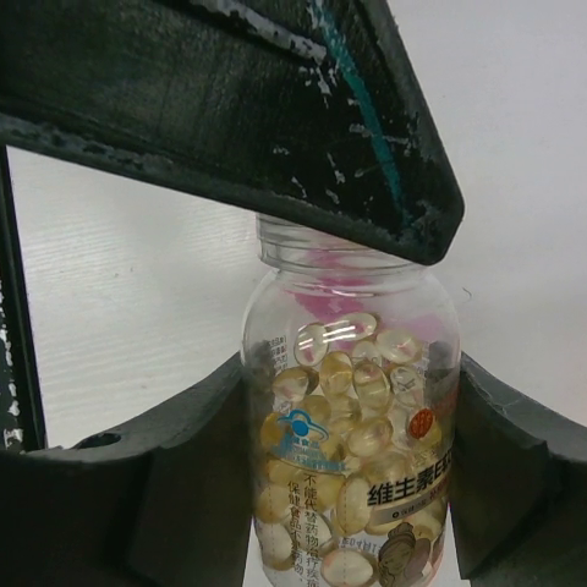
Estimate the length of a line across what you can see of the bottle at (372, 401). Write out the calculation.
Physical size ≈ 4.5 cm
Opposite edges: (248, 401), (455, 401)
Size in pixels = 455 - 248 = 207 px
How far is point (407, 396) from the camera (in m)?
0.09
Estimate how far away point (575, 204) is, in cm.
39.1
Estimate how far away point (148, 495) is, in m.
0.06
